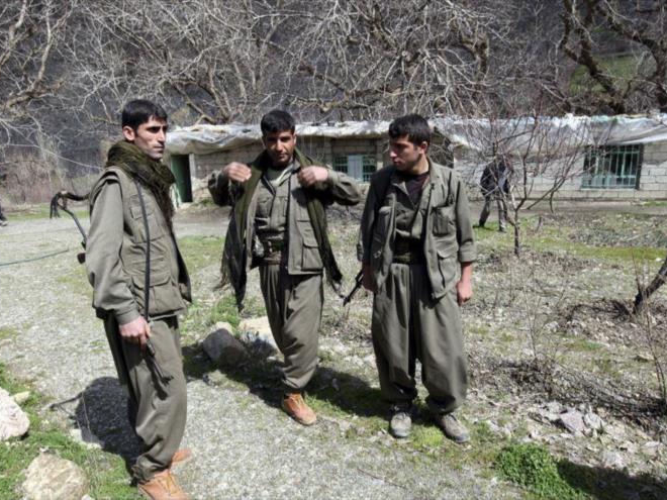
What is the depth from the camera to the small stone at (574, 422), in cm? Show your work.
Edge pixels: (558, 422), (584, 422)
Real size across the line of sight ≈ 15.8 cm
Size in pixels = 584 - 558 = 26 px
Focal length ≈ 480 px
Distance from the camera = focal length · real size / size in pixels = 480 · 15.8 / 26 = 291.7 cm
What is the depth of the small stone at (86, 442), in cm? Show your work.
Edge pixels: (69, 430), (102, 448)
Real size across the line of sight ≈ 23.5 cm
Size in pixels = √((102 - 69)² + (448 - 430)²) = 38 px
Distance from the camera = focal length · real size / size in pixels = 480 · 23.5 / 38 = 296.8 cm
